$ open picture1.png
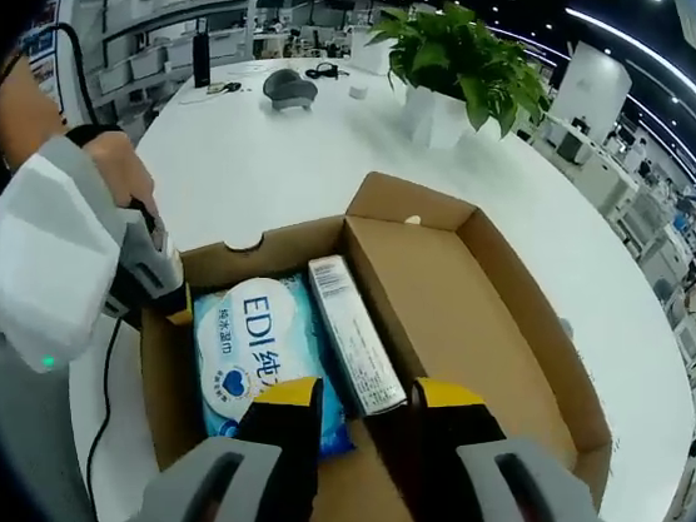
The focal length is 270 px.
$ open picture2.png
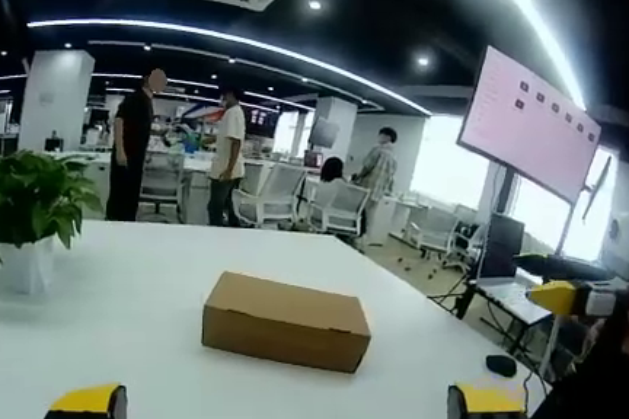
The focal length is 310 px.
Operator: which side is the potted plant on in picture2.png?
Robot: left
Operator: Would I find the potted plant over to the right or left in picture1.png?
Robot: right
